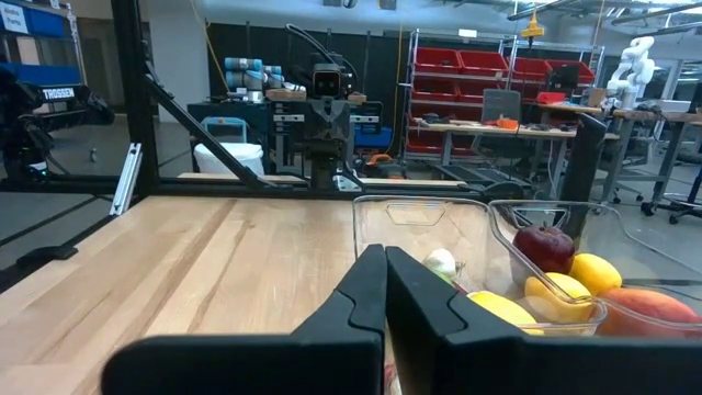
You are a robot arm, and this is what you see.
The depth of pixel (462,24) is 13.2 feet.
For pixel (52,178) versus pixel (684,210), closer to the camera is pixel (52,178).
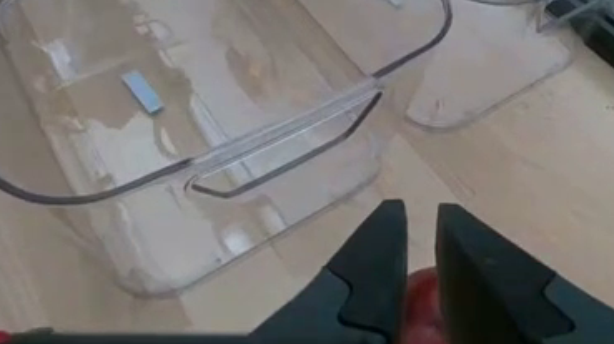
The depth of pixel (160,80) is 1.0 feet.
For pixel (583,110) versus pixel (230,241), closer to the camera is pixel (230,241).
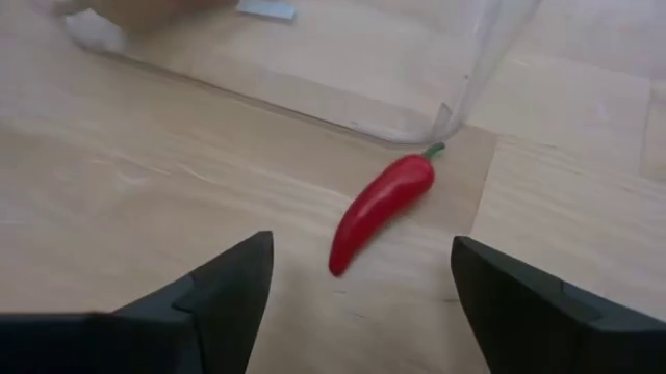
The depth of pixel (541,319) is 0.2 feet.
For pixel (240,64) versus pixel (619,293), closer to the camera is pixel (619,293).
